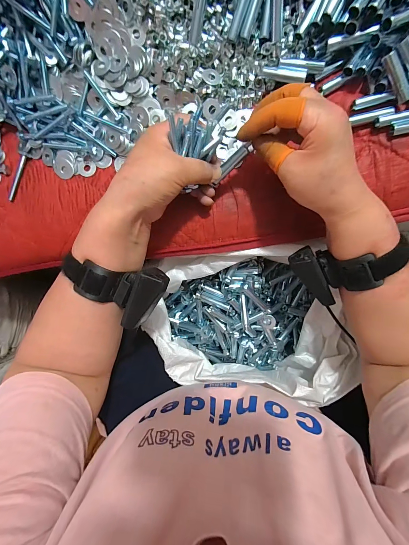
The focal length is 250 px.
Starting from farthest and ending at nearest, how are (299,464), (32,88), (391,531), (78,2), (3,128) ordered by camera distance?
(3,128)
(32,88)
(78,2)
(299,464)
(391,531)

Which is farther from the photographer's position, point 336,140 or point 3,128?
point 3,128

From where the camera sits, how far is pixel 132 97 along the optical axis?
28.9 centimetres

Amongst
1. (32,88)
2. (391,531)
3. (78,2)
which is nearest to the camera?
(391,531)

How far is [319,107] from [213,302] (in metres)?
0.28

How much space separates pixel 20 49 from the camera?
264 mm

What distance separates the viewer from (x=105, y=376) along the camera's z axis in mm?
305

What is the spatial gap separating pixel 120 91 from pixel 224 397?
0.36m

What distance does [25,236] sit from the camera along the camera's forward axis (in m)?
0.33

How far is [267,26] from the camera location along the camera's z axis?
0.27m

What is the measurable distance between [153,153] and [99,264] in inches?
4.57

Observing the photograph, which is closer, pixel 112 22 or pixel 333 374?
pixel 112 22

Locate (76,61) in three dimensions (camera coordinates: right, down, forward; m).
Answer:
(-0.139, -0.230, 0.276)

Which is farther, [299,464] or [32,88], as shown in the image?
[32,88]

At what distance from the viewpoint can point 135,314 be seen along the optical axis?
0.27 meters

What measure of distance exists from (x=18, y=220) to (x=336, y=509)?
42.5cm

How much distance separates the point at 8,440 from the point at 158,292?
16.5 cm

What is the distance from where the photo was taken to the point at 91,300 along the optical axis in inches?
10.00

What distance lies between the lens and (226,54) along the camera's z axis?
285 millimetres

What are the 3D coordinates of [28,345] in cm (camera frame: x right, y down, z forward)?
(-18.2, 7.6, 26.2)

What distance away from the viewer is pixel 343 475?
0.19 metres

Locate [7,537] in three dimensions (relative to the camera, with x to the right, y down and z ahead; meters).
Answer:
(-0.125, 0.168, 0.161)

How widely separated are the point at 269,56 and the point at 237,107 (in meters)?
0.06
